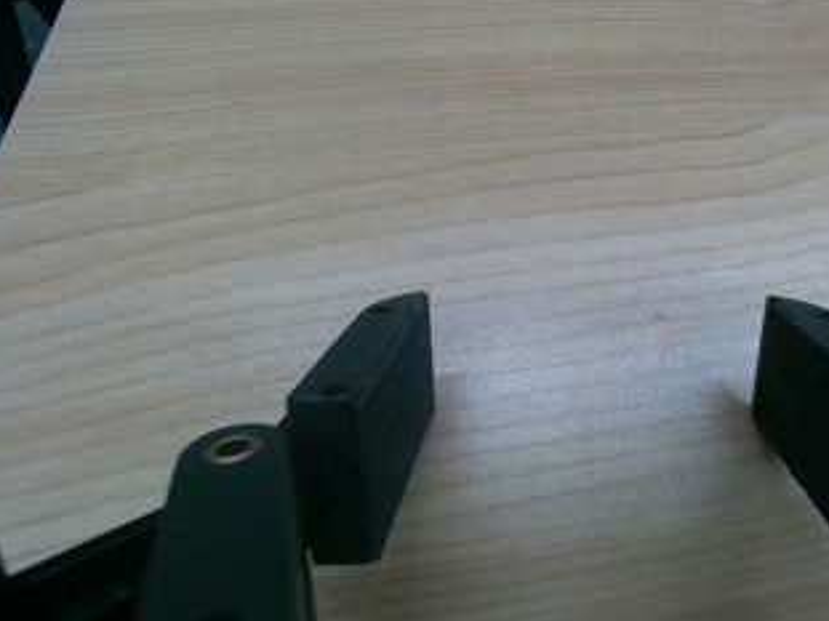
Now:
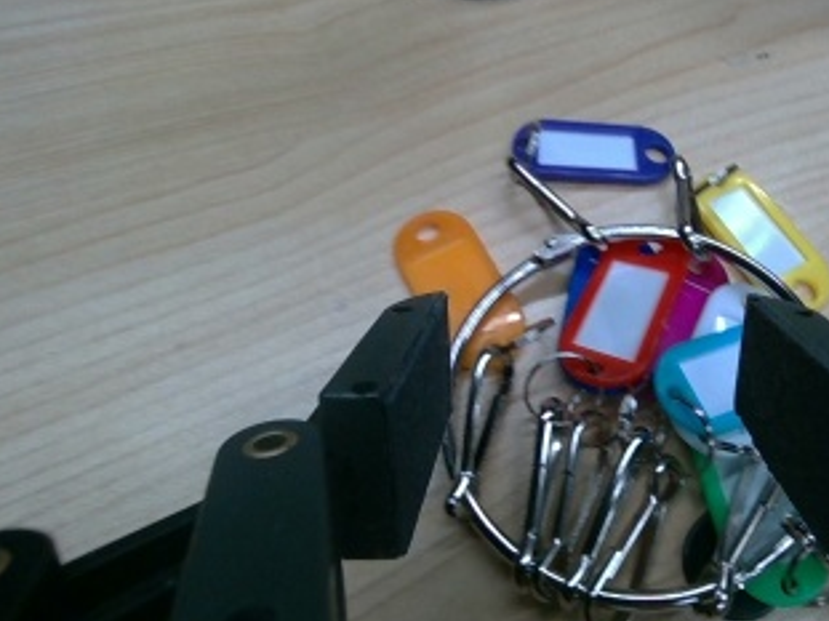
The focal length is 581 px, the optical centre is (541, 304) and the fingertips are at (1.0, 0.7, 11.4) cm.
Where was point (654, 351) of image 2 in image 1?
out of view
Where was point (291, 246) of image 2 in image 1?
[779, 233]
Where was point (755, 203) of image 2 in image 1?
out of view
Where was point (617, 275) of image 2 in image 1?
out of view
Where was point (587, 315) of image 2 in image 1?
out of view
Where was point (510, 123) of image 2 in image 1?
out of view
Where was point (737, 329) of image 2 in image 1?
out of view
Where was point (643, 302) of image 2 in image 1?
out of view
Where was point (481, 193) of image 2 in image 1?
out of view
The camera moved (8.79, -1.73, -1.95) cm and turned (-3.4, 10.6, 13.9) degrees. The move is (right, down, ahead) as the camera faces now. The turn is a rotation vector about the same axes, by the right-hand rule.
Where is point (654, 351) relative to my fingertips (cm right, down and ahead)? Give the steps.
Match in image 1: out of view, so can't triangulate
Depth ≈ 13.5 cm
Right of the camera = (x - centre x) × depth / focal length = (654 - 541) × 13.5 / 581 = 2.6 cm
Down from the camera = (y - centre y) × depth / focal length = (351 - 304) × 13.5 / 581 = 1.1 cm
Offset = (right, down, depth) - fingertips = (2.6, 1.1, 13.5) - (1.0, 0.7, 11.4) = (1.6, 0.4, 2.1) cm
Is that point where the fingertips would close? no
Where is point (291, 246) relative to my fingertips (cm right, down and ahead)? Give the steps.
Match in image 1: (779, 233)
Lens distortion: small
With the camera's turn undone = (779, 233) rotated by (3.4, -10.6, -13.9) degrees = (637, 162)
Disparity in x = 637 - 291 = 346 px
Pixels from centre = 637 - 541 = 96 px
Depth = (focal length × move right - pixels from centre × move ahead) / disparity = (581 × 8.79 - 96 × (-1.95)) / 346 = (5106.99 - (-187.2)) / 346 = 5294.19 / 346 = 15.3 cm
Right of the camera = (x - centre x) × depth / focal length = (291 - 541) × 15.3 / 581 = -6.6 cm
Down from the camera = (y - centre y) × depth / focal length = (246 - 304) × 15.3 / 581 = -1.5 cm
Offset = (right, down, depth) - fingertips = (-6.6, -1.5, 15.3) - (1.0, 0.7, 11.4) = (-7.6, -2.2, 3.9) cm
Is that point where the fingertips would close? no
